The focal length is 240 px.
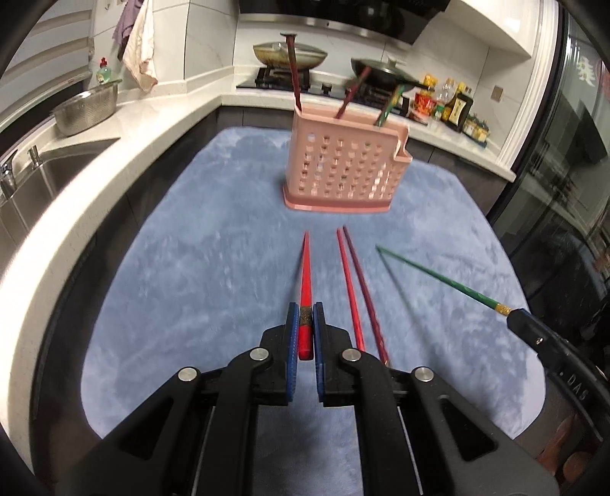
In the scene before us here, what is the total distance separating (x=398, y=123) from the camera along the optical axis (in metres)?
0.327

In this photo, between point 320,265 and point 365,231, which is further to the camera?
point 365,231

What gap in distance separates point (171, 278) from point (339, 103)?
2.462ft

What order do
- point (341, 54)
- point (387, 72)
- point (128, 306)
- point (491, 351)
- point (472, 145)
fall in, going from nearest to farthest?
point (128, 306), point (491, 351), point (387, 72), point (472, 145), point (341, 54)

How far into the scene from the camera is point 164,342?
0.644 feet

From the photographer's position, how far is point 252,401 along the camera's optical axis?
0.061 metres

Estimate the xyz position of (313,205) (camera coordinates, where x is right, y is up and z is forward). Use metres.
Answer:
(0.013, 0.065, 0.360)

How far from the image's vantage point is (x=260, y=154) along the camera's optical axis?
1.507ft

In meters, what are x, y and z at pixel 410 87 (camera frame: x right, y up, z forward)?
(0.447, 0.683, 0.756)

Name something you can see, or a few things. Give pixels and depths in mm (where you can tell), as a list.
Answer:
- red chopstick (305, 282)
- pink perforated holder (345, 172): 319 mm
- sink (50, 179)
- dark maroon chopstick (366, 290): 277 mm
- blue mat (191, 286): 244 mm
- steel colander (86, 111)

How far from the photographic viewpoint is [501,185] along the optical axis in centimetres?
82.9

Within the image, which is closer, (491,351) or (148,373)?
(148,373)

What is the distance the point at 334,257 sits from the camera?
307mm

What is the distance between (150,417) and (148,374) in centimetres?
18.3

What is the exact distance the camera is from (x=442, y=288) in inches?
11.82

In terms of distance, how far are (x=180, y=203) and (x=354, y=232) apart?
275mm

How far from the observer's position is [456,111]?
865 millimetres

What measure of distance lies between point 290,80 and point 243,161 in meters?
0.664
